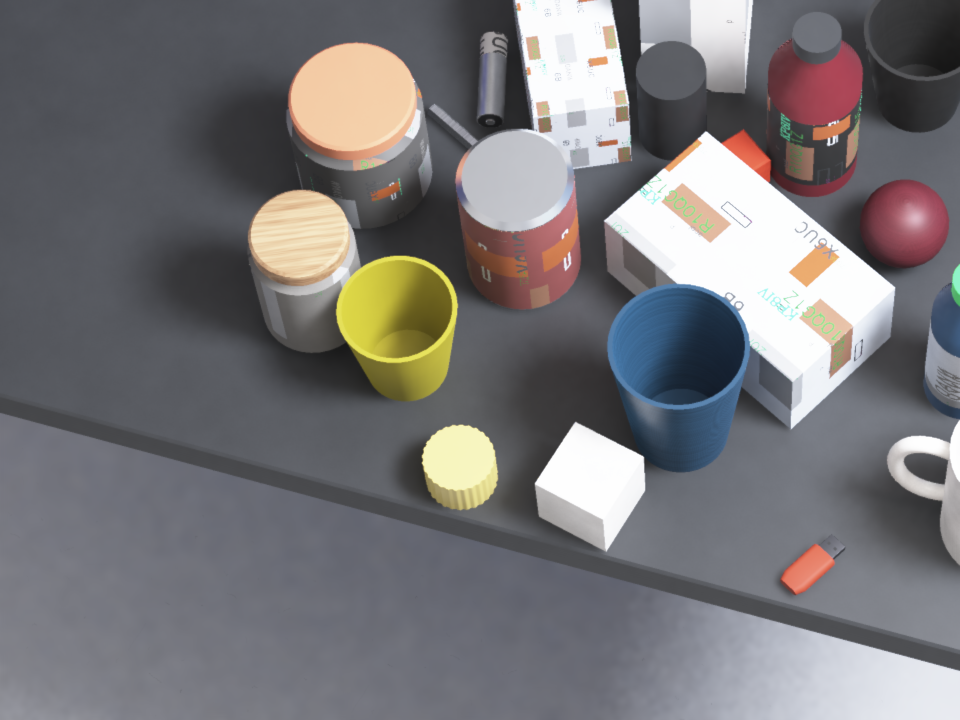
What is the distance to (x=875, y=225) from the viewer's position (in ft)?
6.68

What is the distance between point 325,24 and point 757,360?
1.352 ft

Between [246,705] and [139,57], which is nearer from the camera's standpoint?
[139,57]

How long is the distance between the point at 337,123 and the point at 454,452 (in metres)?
0.22

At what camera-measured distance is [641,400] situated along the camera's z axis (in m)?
1.91

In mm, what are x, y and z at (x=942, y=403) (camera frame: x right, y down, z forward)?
(289, 27, 2011)

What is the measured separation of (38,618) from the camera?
287.1cm

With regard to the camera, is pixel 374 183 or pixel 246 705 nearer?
pixel 374 183

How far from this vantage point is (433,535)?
113.48 inches

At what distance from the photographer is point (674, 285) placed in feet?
6.39

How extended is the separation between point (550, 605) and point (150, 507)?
14.85 inches

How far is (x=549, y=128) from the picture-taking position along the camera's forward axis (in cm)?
207.4

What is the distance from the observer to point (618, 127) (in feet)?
6.83

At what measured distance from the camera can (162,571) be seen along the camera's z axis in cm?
288.4

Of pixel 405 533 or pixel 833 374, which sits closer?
pixel 833 374

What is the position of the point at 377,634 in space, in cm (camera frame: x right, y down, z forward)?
(-9.1, 24.3, 284.2)

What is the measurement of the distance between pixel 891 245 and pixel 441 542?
92.6cm
